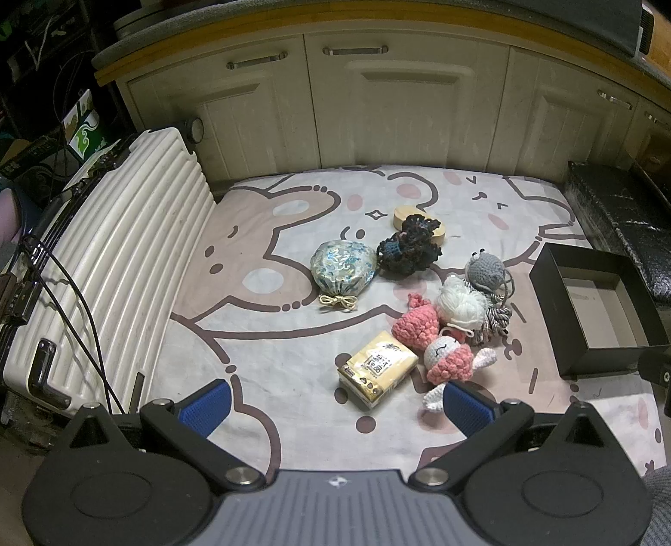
> Check which of the spot at pixel column 130, row 299 and the spot at pixel column 551, row 213 is farther from the camera.
The spot at pixel column 551, row 213
> Check which of the spot at pixel column 285, row 304 and the spot at pixel column 573, row 325 is farther from the camera.
The spot at pixel column 285, row 304
> Check which of the spot at pixel column 318, row 253 and the spot at pixel column 277, row 113 is farther from the camera.
The spot at pixel column 277, row 113
> How far away from the viewer does the spot at pixel column 156, row 361 sit?
Approximately 0.40m
> Q: distance between the spot at pixel column 156, row 361 and the spot at pixel column 130, row 299?
Approximately 0.10m
